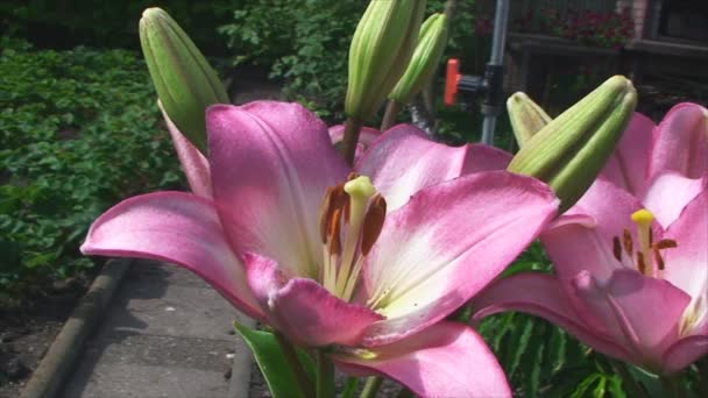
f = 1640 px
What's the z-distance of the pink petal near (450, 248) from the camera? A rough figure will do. That's 65 centimeters.
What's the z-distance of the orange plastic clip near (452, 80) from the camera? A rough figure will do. That's 164 centimeters.
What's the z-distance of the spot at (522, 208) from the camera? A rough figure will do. That's 63 centimeters.
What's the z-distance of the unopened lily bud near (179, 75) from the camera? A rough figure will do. That's 70 centimeters.
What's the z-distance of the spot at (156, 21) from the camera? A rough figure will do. That's 70 centimeters.
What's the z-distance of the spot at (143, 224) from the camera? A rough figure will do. That's 63 centimeters.
